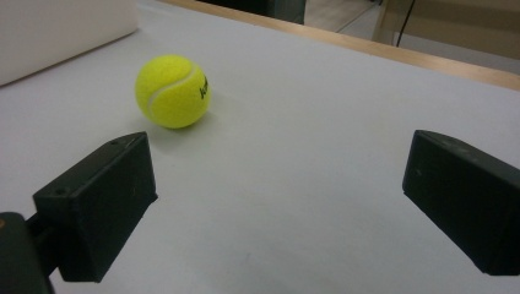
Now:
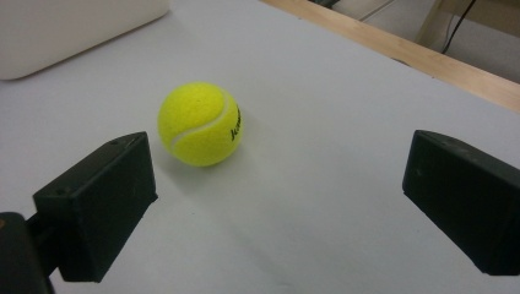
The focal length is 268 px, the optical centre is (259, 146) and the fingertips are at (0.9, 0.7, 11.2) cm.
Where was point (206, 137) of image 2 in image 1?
[179, 93]
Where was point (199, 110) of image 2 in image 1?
[170, 71]
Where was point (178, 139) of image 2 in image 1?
[154, 97]
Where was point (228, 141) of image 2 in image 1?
[198, 98]
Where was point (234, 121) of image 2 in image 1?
[202, 82]
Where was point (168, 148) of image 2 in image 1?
[145, 111]
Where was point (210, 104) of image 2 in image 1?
[179, 66]
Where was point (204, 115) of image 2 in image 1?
[175, 74]
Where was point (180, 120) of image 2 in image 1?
[155, 80]
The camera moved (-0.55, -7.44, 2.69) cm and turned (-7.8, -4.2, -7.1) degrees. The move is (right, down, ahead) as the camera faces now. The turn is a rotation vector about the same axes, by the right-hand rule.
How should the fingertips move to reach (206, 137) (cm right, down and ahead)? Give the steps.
In image 1: (179, 93)
Lens distortion: small
With the camera's turn undone = (179, 93) rotated by (7.8, 4.2, 7.1) degrees = (207, 47)
Parallax in y = 47 - 137 = -90 px
Pixels from centre = 47 - 146 = -99 px
Depth = (focal length * move down - pixels from centre * move ahead) / parallax = (268 * (-7.44) - (-99) * 2.69) / (-90) = (-1993.92 - (-266.31)) / (-90) = -1727.61 / (-90) = 19.2 cm
Right of the camera = (x - centre x) * depth / focal length = (206 - 259) * 19.2 / 268 = -3.8 cm
Down from the camera = (y - centre y) * depth / focal length = (137 - 146) * 19.2 / 268 = -0.6 cm
From the fingertips = (right, down, depth) - fingertips = (-3.8, -0.6, 19.2) - (0.9, 0.7, 11.2) = (-4.7, -1.3, 8.0) cm
Between the fingers? no
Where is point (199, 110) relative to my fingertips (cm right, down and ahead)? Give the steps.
In image 1: (170, 71)
Lens distortion: small
With the camera's turn undone = (170, 71) rotated by (7.8, 4.2, 7.1) degrees = (200, 22)
Parallax in y = 22 - 110 = -88 px
Pixels from centre = 22 - 146 = -124 px
Depth = (focal length * move down - pixels from centre * move ahead) / parallax = (268 * (-7.44) - (-124) * 2.69) / (-88) = (-1993.92 - (-333.56)) / (-88) = -1660.36 / (-88) = 18.9 cm
Right of the camera = (x - centre x) * depth / focal length = (199 - 259) * 18.9 / 268 = -4.2 cm
Down from the camera = (y - centre y) * depth / focal length = (110 - 146) * 18.9 / 268 = -2.5 cm
From the fingertips = (right, down, depth) - fingertips = (-4.2, -2.5, 18.9) - (0.9, 0.7, 11.2) = (-5.1, -3.2, 7.7) cm
Between the fingers? no
